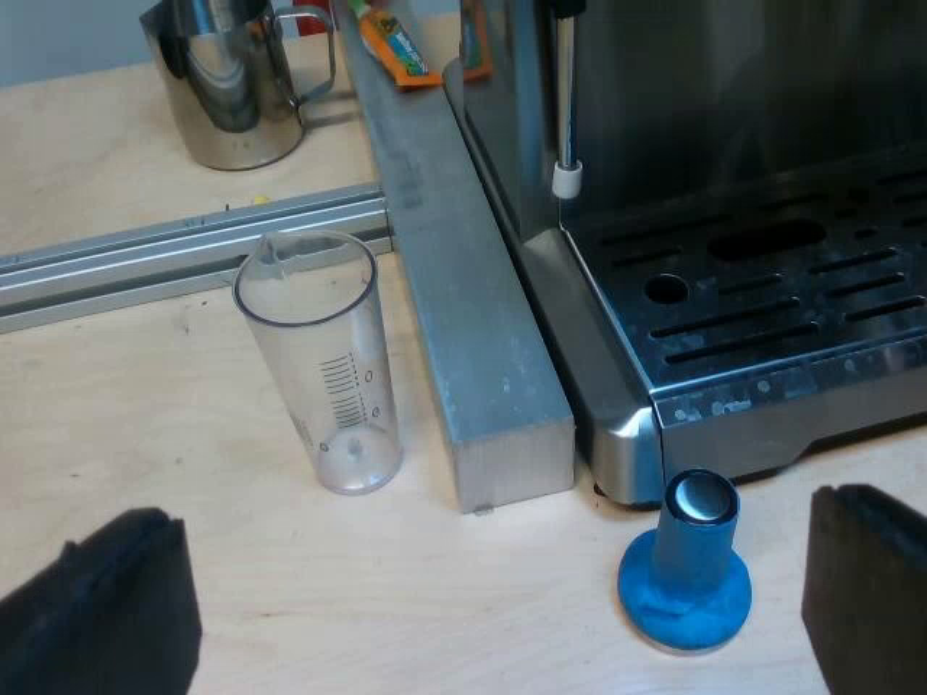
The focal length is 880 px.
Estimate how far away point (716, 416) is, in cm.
34.5
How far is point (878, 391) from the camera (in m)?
0.36
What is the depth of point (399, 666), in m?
0.34
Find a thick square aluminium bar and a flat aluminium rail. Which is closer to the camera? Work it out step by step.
Thick square aluminium bar: at (464, 288), depth ~ 40.7 cm
Flat aluminium rail: at (145, 261), depth ~ 47.8 cm
Depths: 40.7 < 47.8
Answer: thick square aluminium bar
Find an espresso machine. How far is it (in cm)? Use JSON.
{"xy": [697, 87], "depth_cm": 39.1}
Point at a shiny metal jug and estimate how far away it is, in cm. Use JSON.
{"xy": [232, 87], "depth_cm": 53.5}
